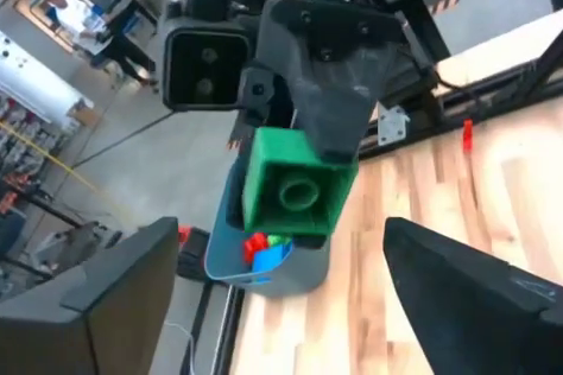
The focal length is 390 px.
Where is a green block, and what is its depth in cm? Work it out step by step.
Pixel: (296, 191)
Edges: (289, 234), (308, 141)
Span in the image = √((308 − 289)² + (234 − 141)²) = 95 px
Physical span ≈ 3.3 cm
Depth = focal length × physical span ÷ span in the image = 390 × 3.3 ÷ 95 = 13.5 cm
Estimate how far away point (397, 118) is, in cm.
69.4
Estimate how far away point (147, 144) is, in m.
4.147
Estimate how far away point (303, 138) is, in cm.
13.6
